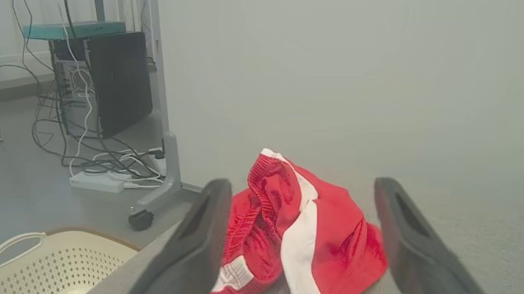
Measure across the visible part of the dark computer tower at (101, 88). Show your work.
Real size ≈ 45.2 cm
Edge pixels: (96, 36), (107, 137)
Size in the image = √((107 − 96)² + (137 − 36)²) = 102 px
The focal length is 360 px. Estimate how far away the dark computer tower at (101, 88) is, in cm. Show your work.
Distance = focal length × real size ÷ size in the image = 360 × 45.2 ÷ 102 = 159.5 cm
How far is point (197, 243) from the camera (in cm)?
7.8
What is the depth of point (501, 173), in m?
0.75
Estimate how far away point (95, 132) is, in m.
1.67
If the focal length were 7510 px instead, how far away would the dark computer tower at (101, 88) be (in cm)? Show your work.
Distance = focal length × real size ÷ size in the image = 7510 × 45.2 ÷ 102 = 3328.0 cm
